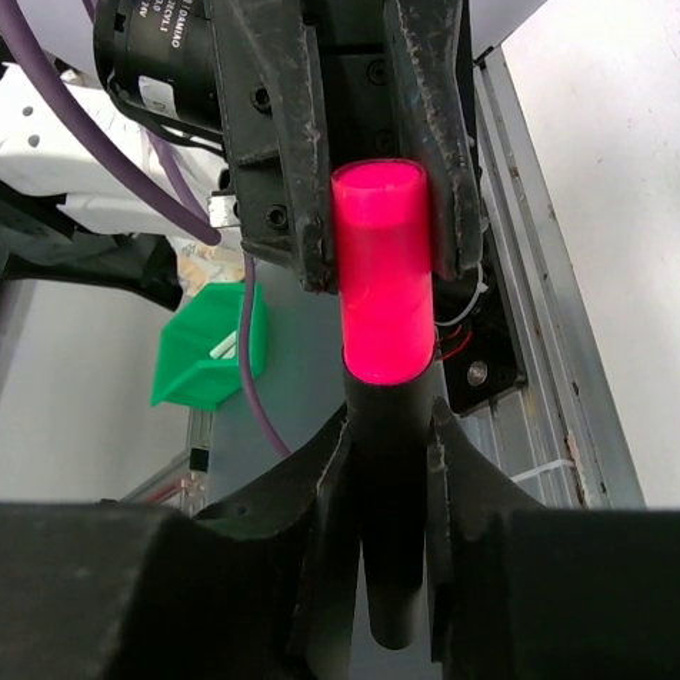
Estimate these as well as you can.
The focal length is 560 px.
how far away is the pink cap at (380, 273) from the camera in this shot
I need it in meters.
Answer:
0.088 meters.
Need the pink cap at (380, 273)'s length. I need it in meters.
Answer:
0.039 meters.
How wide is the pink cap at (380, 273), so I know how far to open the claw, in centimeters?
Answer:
1.5 centimeters.
